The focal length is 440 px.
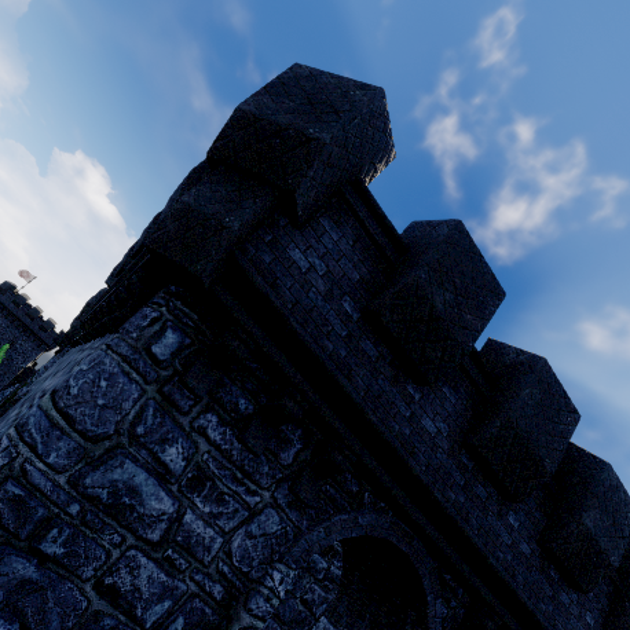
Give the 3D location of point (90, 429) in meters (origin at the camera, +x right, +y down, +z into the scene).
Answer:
(-2.31, 1.18, 4.26)

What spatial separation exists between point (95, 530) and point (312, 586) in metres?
8.23

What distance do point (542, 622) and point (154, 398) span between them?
7186 mm

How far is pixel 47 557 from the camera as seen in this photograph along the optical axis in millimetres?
3939

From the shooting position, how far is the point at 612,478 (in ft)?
25.0

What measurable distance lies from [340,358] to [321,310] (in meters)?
0.65

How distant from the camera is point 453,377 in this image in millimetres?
6495

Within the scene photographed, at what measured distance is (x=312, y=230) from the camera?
5.38m

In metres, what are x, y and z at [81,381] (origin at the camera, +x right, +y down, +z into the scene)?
(-2.45, 0.70, 4.39)

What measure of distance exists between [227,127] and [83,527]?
470 centimetres

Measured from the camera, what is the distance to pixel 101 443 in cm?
430

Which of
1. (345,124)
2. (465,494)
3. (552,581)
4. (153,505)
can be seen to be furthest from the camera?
(552,581)

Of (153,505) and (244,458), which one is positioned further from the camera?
(244,458)

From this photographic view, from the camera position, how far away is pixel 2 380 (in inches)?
2367

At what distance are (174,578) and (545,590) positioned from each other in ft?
20.4

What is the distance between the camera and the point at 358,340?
5.61 m

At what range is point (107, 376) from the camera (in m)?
4.47

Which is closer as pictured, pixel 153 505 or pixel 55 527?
pixel 55 527

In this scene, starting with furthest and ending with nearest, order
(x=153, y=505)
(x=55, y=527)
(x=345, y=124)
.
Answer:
(x=345, y=124) → (x=153, y=505) → (x=55, y=527)

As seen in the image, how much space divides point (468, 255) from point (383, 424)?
250cm

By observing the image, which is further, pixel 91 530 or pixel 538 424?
pixel 538 424

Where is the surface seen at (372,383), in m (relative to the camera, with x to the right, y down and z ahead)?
(0.72, 0.89, 5.68)

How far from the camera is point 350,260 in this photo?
5.65 metres
